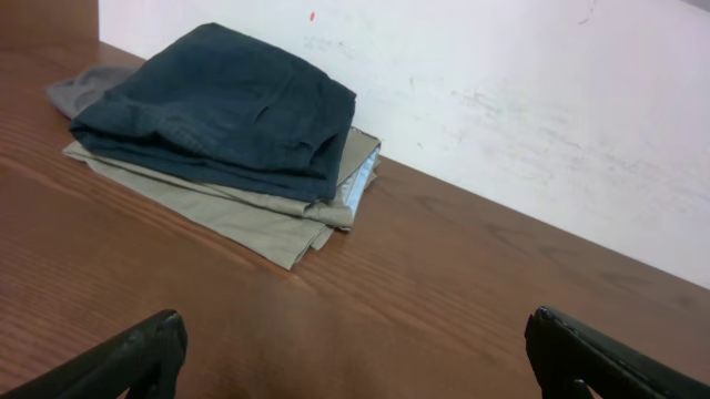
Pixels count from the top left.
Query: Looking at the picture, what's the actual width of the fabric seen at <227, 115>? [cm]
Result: 25.1 cm
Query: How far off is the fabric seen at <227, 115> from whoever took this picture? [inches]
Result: 16.4 in
